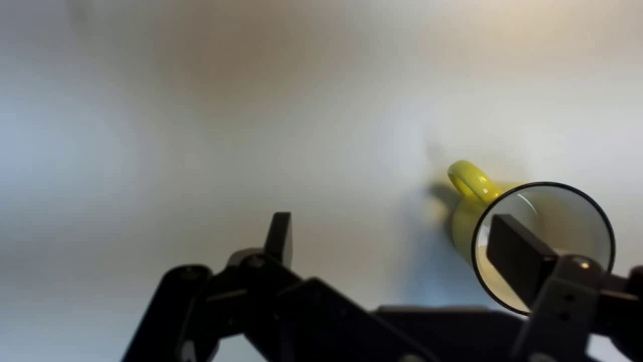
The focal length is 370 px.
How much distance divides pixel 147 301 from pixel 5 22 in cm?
31.6

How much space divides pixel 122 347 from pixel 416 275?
315 millimetres

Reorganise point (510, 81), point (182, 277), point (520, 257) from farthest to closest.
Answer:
point (510, 81) → point (520, 257) → point (182, 277)

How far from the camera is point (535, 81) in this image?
1.088 feet

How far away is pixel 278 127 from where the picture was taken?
14.03 inches

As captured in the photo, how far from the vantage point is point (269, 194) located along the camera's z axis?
0.36m

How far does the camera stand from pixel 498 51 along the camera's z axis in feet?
1.09

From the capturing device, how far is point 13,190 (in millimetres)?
386

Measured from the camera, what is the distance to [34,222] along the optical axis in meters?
0.39

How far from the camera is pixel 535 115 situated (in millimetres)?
334

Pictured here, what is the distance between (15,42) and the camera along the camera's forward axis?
372 millimetres

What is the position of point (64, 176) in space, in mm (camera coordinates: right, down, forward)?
(-267, -7, 380)

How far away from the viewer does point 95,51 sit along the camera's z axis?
0.36 m

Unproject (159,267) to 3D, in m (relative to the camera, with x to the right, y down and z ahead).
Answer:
(-0.169, 0.087, 0.379)

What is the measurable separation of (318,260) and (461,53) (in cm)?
23.6

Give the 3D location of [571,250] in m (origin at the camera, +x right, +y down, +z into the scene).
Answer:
(0.197, 0.053, 0.292)

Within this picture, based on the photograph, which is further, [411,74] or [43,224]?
[43,224]

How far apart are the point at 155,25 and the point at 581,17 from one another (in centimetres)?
39.1

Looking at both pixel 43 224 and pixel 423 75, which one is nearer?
pixel 423 75

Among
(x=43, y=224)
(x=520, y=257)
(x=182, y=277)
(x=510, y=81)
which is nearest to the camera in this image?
(x=182, y=277)

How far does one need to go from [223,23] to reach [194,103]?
8.1 cm

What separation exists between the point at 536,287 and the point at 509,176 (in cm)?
23.9

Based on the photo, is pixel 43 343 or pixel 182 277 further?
pixel 43 343
